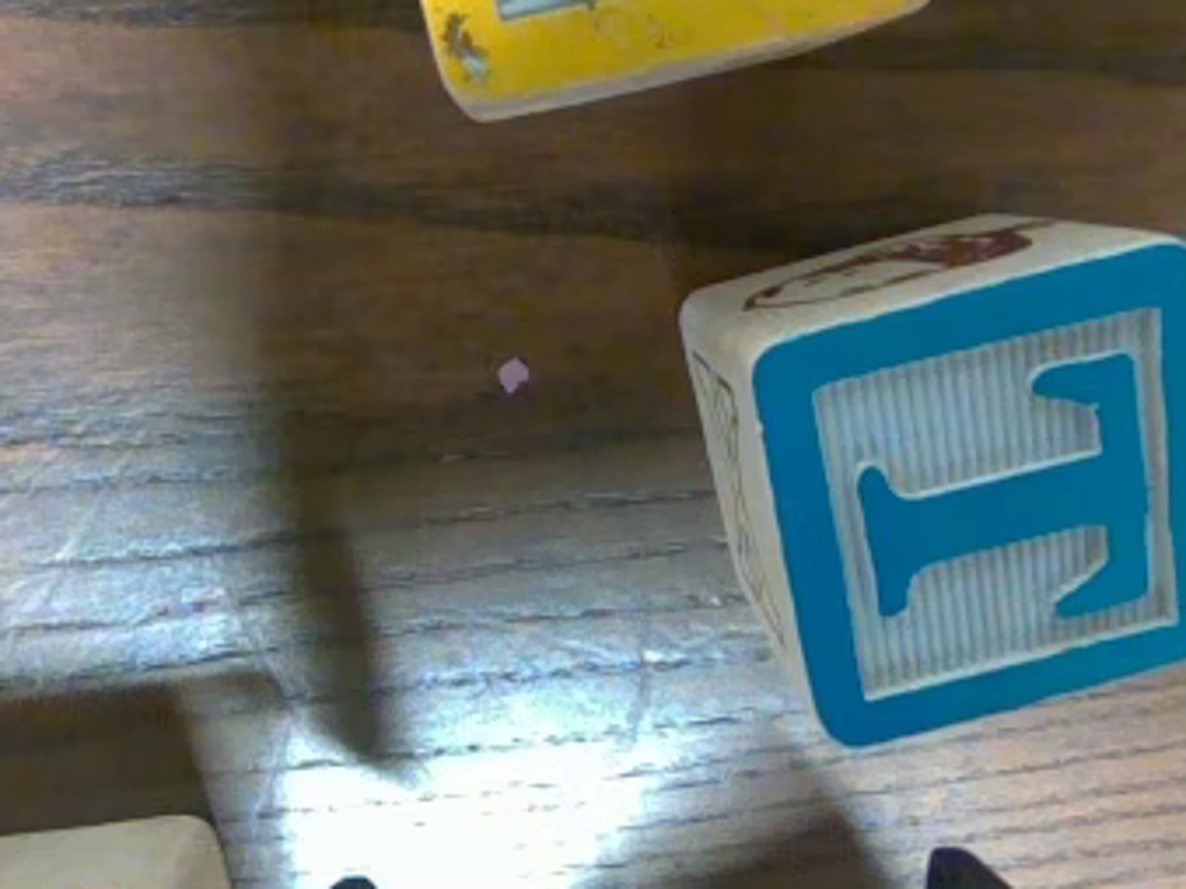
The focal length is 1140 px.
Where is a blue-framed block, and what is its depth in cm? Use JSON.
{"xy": [1124, 488], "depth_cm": 7.6}
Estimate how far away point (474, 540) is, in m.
0.104
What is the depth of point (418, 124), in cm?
9.3
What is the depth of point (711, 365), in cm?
8.4
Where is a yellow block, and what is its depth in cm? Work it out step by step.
Pixel: (582, 15)
Edges: (428, 24), (879, 24)
Apparent size = 879 - 428 = 451 px
Real size ≈ 2.6 cm
Distance from the camera = focal length * real size / apparent size = 1140 * 2.6 / 451 = 6.6 cm
